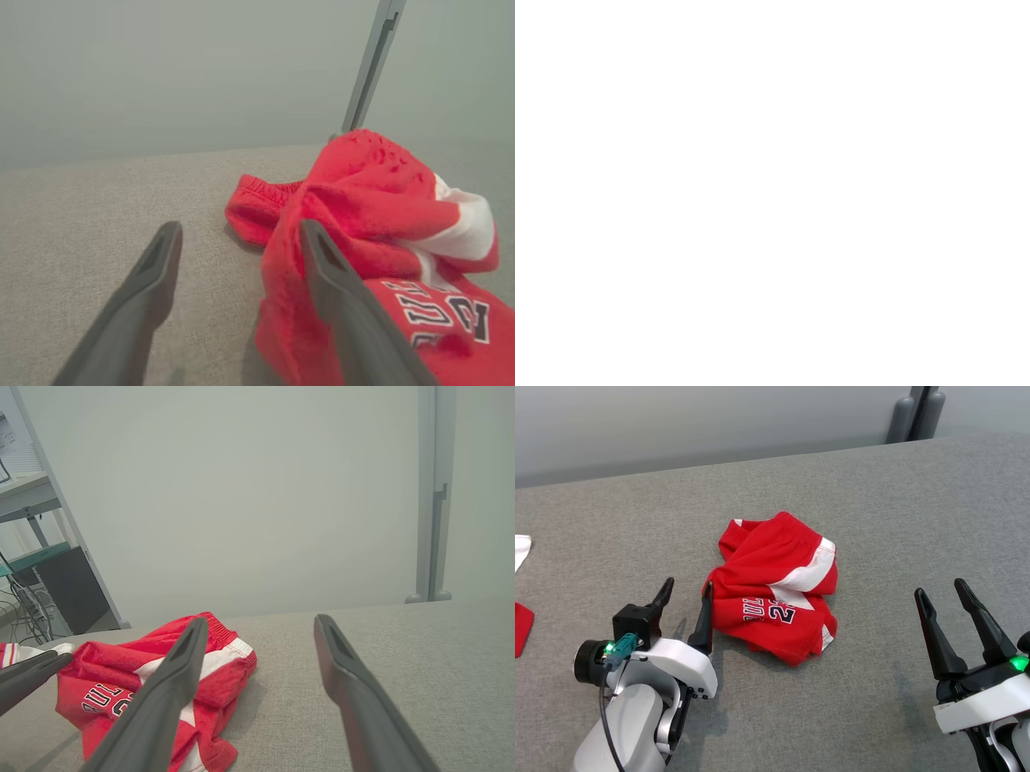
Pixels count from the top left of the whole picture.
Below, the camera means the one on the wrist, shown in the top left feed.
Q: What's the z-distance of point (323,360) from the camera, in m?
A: 0.100 meters
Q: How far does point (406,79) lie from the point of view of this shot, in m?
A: 0.747 meters
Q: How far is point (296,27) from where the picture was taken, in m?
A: 0.594 meters
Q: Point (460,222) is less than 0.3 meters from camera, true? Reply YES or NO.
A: YES
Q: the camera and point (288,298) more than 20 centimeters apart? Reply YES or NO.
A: NO
